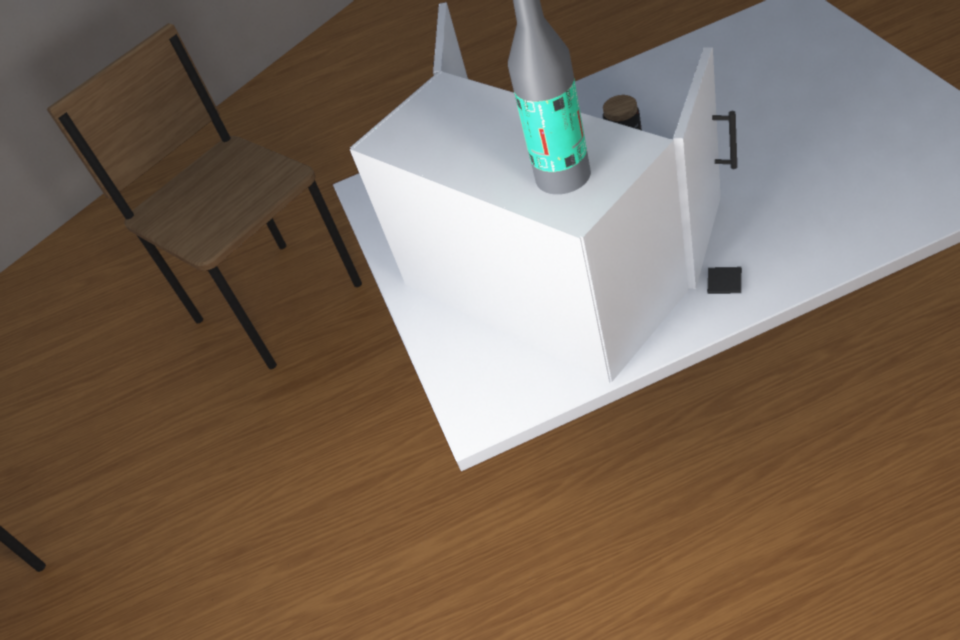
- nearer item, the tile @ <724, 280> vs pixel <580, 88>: the tile @ <724, 280>
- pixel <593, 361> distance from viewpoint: 1.39 metres
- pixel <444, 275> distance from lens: 1.52 metres
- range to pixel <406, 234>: 1.51 metres
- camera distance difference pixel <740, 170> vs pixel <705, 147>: 0.22 metres
